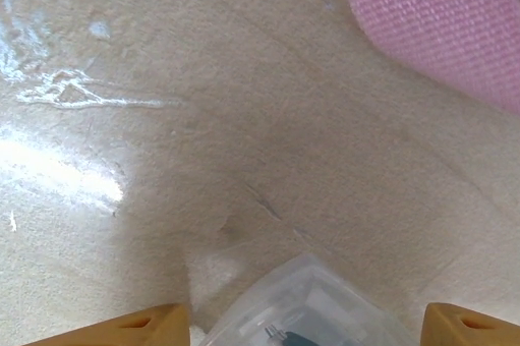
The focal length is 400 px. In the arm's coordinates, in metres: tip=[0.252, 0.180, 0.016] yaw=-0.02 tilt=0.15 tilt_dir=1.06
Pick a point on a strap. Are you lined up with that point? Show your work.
Strap: at (468, 27)
Where the gripper would land: (305, 322)
Offset right in the picture ≈ 0.028 m
Offset up in the picture ≈ 0.065 m
Picture right, in the arm's axes = (cos(yaw), sin(yaw)) = (cos(-0.02), sin(-0.02)) = (1.000, -0.020)
Picture up, in the arm's axes = (-sin(yaw), cos(yaw)) = (0.020, 1.000)
Move = offset right · picture right + offset up · picture up = 0.028 · (1.000, -0.020) + 0.065 · (0.020, 1.000) = (0.029, 0.064) m
New position = tip + move = (0.252, 0.180) + (0.029, 0.064) = (0.281, 0.244) m
Length of the move = √(0.029² + 0.064²) = 0.070 m
Lined up (within 0.02 m)? 0.070 ≥ 0.02, so no
